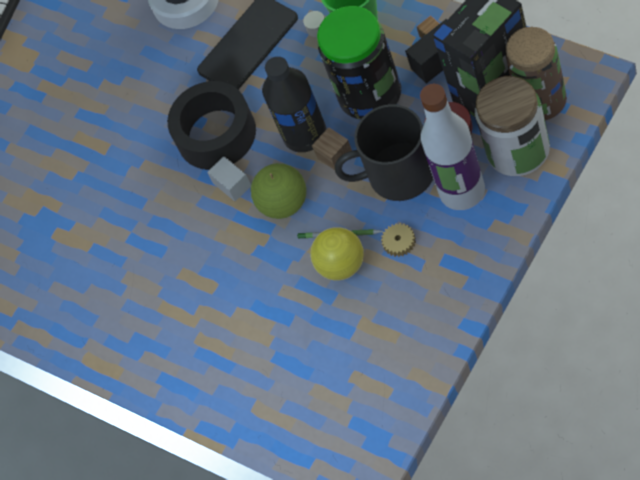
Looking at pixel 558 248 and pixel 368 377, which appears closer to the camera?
pixel 368 377

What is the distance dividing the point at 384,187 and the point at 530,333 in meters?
0.88

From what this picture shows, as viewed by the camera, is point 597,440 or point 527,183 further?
point 597,440

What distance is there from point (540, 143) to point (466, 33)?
0.17 meters

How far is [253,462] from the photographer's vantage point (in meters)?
2.45

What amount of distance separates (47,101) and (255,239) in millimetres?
396

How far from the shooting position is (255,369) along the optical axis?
251.4 cm

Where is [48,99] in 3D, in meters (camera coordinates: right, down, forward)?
(-0.379, -0.196, 2.784)

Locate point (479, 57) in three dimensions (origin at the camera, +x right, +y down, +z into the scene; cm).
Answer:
(19.9, -22.7, 248.7)

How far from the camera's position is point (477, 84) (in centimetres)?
252.3

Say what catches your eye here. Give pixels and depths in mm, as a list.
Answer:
- jar (512, 126): 2461 mm
- cylinder (313, 22): 2724 mm

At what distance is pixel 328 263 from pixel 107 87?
1.561ft

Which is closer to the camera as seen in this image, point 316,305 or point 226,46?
point 316,305

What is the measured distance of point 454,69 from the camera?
253.9 cm

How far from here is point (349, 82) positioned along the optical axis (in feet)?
8.43

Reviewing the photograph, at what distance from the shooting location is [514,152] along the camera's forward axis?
8.224ft

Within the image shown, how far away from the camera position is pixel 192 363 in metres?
2.54

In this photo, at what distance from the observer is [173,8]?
2769mm
